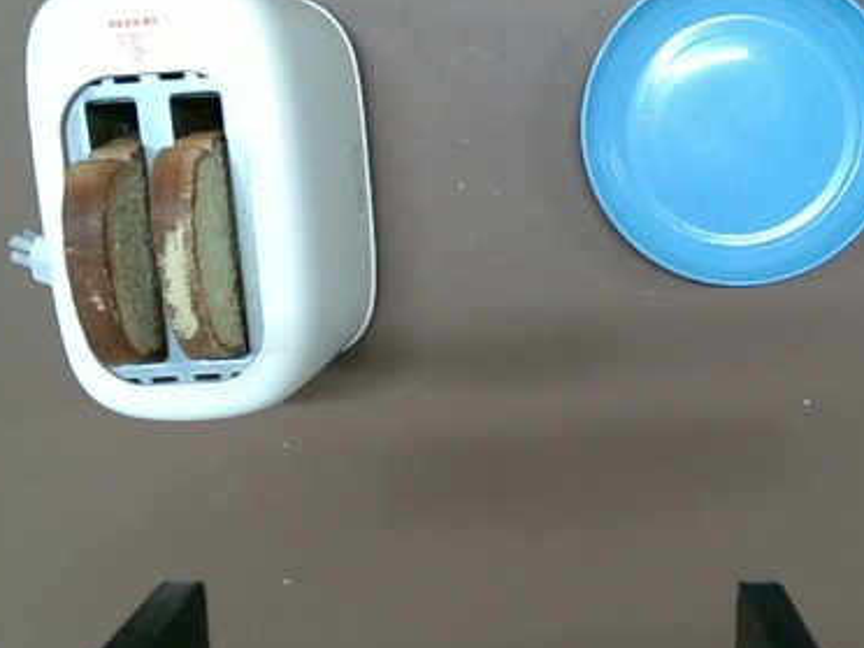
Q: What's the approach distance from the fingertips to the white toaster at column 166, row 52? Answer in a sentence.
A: The axial distance from the jaws to the white toaster at column 166, row 52 is 26.0cm.
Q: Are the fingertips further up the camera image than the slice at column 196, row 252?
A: No.
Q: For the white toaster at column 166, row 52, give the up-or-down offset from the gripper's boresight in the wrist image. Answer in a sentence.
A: From the hand camera's perspective, the white toaster at column 166, row 52 is offset from the gripper centerline by 13.6cm up.
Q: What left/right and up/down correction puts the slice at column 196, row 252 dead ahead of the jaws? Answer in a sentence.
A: The end effector points straight at the slice at column 196, row 252 after shifting 13.5cm left and 4.6cm up.
